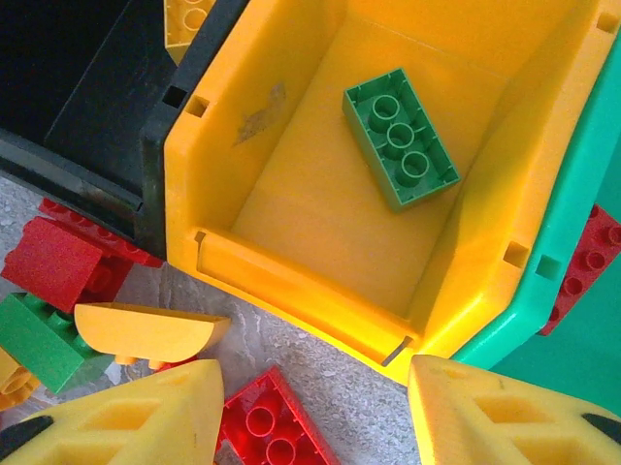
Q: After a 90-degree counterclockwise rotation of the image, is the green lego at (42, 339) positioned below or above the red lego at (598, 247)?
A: Below
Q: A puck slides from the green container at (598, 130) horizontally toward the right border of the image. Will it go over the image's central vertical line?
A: No
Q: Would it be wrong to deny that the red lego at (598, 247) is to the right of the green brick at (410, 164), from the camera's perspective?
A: Yes
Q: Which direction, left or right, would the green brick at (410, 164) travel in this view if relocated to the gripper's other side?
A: Left
